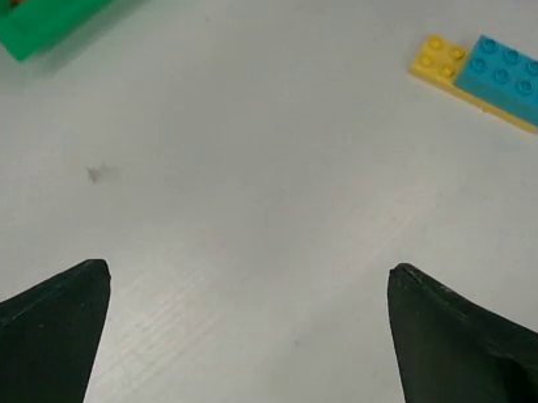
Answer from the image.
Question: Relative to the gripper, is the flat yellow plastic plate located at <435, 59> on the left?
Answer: nope

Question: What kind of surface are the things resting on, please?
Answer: A plain, pale grey or white surface

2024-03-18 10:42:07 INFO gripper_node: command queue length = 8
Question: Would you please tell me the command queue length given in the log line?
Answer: 8

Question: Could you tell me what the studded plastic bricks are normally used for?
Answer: Building toy models

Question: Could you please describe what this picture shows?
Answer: A blue toy brick sits on a yellow one on a pale surface, with part of a green object in the top left corner and two dark gripper fingers at the bottom.

